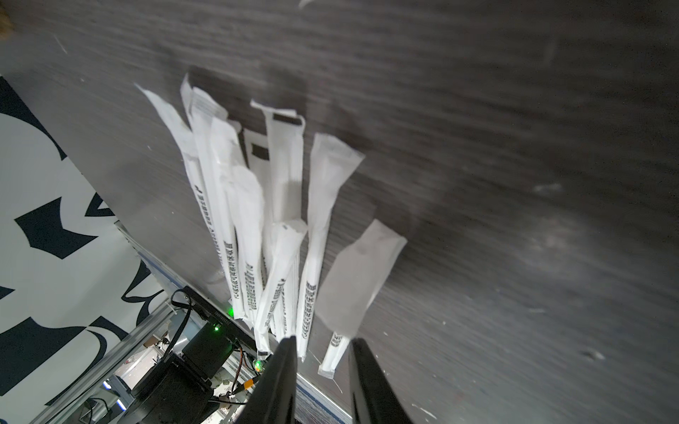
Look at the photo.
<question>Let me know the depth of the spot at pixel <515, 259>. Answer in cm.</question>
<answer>~6.3 cm</answer>
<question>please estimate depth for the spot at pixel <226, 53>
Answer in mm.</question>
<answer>~73 mm</answer>
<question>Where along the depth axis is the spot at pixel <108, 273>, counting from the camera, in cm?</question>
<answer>~51.2 cm</answer>
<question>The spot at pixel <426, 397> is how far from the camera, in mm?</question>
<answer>~145 mm</answer>
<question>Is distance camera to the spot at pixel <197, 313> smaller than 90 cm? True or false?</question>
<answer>True</answer>
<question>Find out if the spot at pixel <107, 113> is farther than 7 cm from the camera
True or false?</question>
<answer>True</answer>
